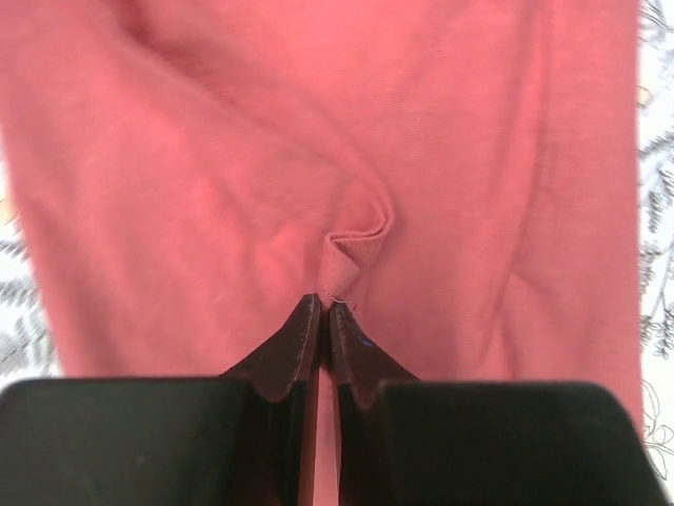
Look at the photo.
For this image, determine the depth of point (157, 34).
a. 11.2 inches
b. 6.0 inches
b. 6.0 inches

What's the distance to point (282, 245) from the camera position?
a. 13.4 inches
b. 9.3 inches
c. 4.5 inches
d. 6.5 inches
d. 6.5 inches

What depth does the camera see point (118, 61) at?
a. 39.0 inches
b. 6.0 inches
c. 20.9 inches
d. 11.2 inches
b. 6.0 inches

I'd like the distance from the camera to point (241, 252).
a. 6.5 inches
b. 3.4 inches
a. 6.5 inches

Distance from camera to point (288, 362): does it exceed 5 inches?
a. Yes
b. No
b. No

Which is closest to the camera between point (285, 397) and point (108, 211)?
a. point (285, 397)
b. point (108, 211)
a. point (285, 397)

